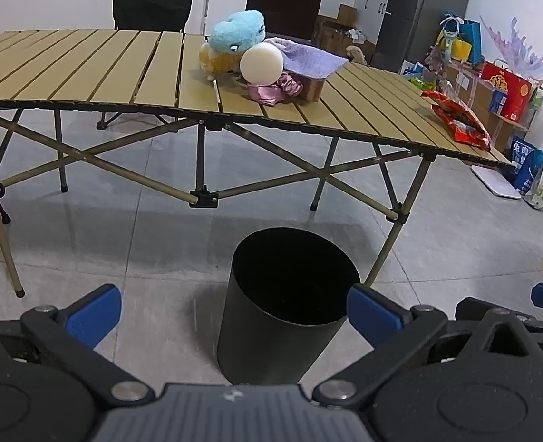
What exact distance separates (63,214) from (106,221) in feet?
0.44

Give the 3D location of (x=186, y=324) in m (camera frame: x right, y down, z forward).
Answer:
(-0.186, 0.231, 0.751)

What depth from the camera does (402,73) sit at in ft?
8.66

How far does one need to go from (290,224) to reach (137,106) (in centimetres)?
75.7

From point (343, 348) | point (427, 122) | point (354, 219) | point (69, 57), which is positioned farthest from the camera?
point (354, 219)

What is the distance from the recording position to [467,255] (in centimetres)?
120.5

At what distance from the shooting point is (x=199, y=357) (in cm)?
69.5

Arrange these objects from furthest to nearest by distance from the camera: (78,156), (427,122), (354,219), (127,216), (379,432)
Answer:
(354,219), (127,216), (427,122), (78,156), (379,432)

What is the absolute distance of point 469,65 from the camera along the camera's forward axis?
2359 mm

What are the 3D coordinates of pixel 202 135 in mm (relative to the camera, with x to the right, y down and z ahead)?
(-133, -167, 672)

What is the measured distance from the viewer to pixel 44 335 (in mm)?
73

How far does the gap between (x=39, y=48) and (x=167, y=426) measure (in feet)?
2.64

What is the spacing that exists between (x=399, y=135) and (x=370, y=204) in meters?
0.17

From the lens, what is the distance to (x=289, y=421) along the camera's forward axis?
0.177ft

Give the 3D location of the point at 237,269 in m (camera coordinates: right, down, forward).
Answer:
(-0.058, 0.085, 0.615)

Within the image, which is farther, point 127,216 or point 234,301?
point 127,216

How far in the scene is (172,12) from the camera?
134.3 cm

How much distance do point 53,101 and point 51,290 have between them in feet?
1.68

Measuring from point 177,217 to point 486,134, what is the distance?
83.4 centimetres

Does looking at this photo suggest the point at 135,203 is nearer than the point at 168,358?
No

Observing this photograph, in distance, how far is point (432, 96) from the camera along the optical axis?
0.64 m

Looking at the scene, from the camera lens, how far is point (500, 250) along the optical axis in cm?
129.5
